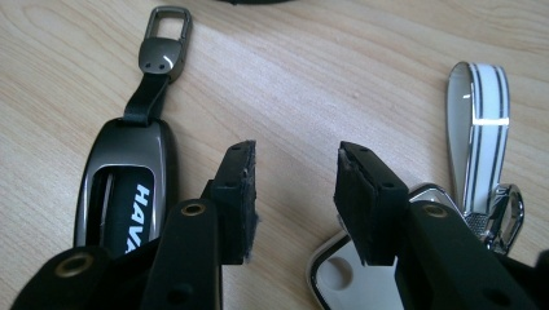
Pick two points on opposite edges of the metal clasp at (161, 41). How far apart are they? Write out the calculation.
True size ≈ 2.0 cm
Edges: (144, 38), (186, 47)
Size in pixels = sqrt((186 - 144)^2 + (47 - 38)^2) = 43 px
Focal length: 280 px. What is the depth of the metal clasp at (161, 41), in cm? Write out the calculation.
Depth = focal length * true size / size in pixels = 280 * 2.0 / 43 = 13.0 cm
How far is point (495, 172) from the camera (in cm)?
12.2
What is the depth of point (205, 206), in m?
0.070
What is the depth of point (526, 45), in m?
0.153
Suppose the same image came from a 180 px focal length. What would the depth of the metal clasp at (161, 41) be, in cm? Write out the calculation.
Depth = focal length * true size / size in pixels = 180 * 2.0 / 43 = 8.4 cm
